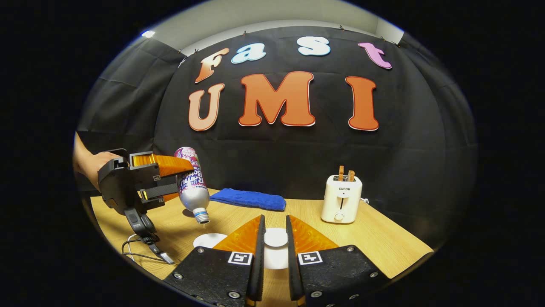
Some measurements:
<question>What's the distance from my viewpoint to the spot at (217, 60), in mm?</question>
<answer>677</answer>
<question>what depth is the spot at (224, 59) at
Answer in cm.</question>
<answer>66.0</answer>
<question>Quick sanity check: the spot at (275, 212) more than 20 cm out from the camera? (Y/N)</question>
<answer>Y</answer>
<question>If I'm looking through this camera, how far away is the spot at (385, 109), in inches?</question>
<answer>16.8</answer>
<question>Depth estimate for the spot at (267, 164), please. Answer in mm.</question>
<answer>659</answer>
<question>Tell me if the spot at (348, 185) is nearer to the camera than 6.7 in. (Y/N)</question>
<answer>N</answer>
